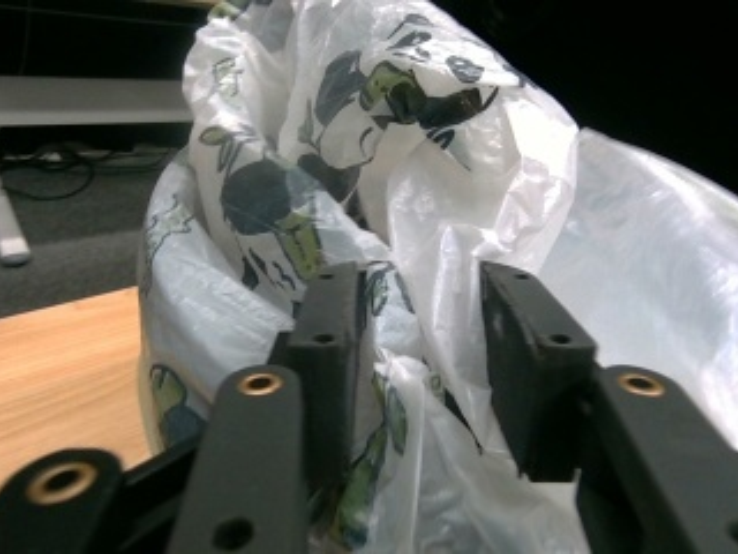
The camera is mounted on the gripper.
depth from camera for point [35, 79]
145.9cm

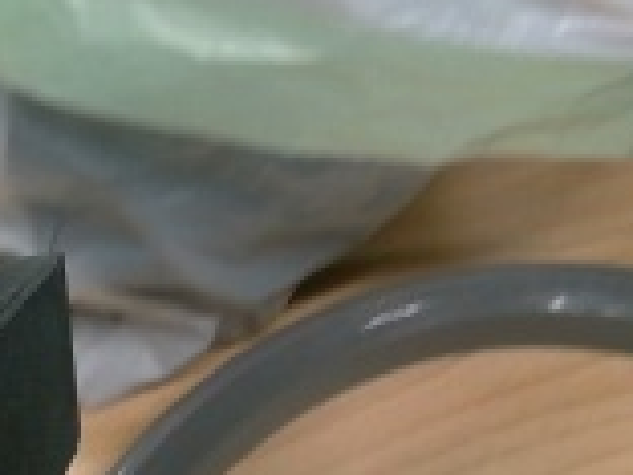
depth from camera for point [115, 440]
20.4cm

